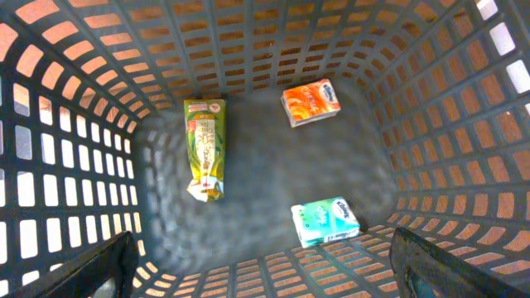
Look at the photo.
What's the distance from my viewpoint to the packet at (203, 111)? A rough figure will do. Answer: 36 centimeters, roughly.
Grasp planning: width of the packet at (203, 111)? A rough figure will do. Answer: Something like 5 centimeters.
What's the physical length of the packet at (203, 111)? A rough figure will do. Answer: Approximately 13 centimeters.
